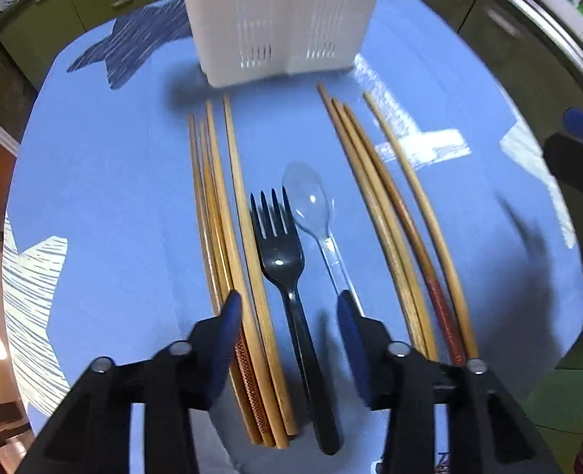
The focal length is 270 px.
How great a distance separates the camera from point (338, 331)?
15.3 cm

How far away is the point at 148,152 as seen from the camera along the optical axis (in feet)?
0.582

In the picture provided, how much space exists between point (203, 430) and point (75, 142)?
0.256 meters

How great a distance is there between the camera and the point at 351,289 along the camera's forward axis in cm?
16.0

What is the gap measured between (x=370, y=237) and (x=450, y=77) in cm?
22.4

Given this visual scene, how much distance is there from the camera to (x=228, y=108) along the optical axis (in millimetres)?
189

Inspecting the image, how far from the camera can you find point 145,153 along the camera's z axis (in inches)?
6.96

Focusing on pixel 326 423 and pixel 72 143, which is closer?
pixel 326 423

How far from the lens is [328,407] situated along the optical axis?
0.450 feet

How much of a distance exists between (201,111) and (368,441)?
26.8 centimetres

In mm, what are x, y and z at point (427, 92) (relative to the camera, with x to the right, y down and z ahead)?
(132, -139, 212)

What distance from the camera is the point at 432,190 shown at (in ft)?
0.597

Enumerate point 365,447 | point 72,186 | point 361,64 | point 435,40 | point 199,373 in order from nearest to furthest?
point 199,373
point 365,447
point 72,186
point 361,64
point 435,40

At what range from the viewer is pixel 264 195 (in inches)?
6.60

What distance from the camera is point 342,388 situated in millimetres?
144

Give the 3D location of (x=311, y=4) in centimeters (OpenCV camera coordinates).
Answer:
(1.4, -15.8, 13.3)

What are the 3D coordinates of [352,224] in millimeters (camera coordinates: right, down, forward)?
(39, -8, 171)

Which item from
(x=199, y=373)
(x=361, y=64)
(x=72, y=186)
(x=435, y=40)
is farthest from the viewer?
(x=435, y=40)

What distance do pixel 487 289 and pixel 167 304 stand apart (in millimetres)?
226

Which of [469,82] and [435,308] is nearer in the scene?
[435,308]

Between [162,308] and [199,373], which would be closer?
[199,373]

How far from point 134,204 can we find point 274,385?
15.0 centimetres

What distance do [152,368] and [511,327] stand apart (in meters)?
0.242
